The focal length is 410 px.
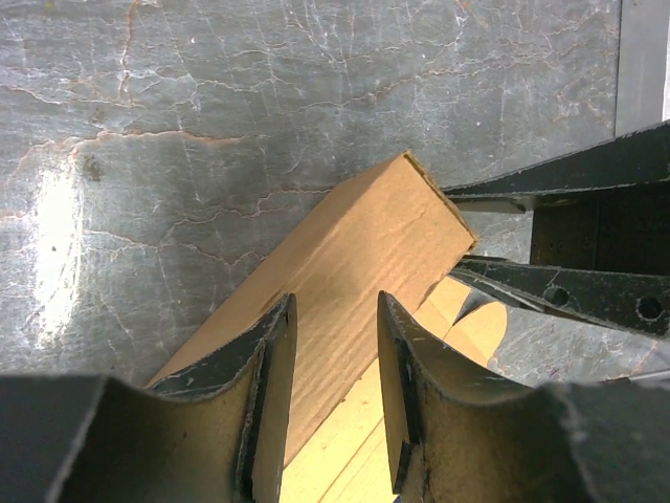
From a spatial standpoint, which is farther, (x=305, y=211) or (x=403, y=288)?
(x=305, y=211)

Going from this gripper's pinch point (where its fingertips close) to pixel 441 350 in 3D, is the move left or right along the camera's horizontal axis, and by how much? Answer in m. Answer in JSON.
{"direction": "right", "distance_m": 0.025}

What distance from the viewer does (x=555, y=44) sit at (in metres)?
0.313

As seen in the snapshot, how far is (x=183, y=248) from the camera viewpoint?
21.8 cm

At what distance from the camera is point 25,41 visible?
177 mm

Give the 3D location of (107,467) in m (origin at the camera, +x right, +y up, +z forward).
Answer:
(-0.020, -0.019, 0.035)

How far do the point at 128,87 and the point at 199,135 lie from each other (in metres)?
0.038

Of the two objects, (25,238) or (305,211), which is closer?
(25,238)

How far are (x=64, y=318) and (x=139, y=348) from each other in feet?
0.125

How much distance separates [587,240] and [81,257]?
0.787ft

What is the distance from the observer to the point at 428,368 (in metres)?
0.082

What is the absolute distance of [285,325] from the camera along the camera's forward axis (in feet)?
0.387

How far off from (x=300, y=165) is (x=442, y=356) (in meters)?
0.172

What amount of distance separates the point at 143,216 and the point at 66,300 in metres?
0.054

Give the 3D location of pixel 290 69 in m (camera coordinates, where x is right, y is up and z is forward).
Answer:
(-0.029, 0.102, 0.228)

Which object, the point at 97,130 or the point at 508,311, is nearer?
the point at 97,130

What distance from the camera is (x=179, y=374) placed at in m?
0.080

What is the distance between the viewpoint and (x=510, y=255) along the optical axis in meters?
0.324

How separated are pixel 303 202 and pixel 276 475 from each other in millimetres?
163

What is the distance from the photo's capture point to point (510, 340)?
33.9 centimetres

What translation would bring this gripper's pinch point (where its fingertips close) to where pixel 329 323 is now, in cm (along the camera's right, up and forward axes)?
(-0.2, -0.8, 0.8)

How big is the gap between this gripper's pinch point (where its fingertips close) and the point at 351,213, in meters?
0.036

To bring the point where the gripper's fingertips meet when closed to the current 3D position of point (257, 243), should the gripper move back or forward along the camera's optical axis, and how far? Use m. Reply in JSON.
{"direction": "forward", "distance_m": 0.085}

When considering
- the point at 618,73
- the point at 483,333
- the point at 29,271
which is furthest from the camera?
the point at 618,73

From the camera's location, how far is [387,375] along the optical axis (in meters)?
0.113

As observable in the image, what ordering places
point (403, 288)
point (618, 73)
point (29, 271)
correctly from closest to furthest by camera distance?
1. point (403, 288)
2. point (29, 271)
3. point (618, 73)

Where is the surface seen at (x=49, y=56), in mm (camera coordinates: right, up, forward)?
(-130, 87, 181)
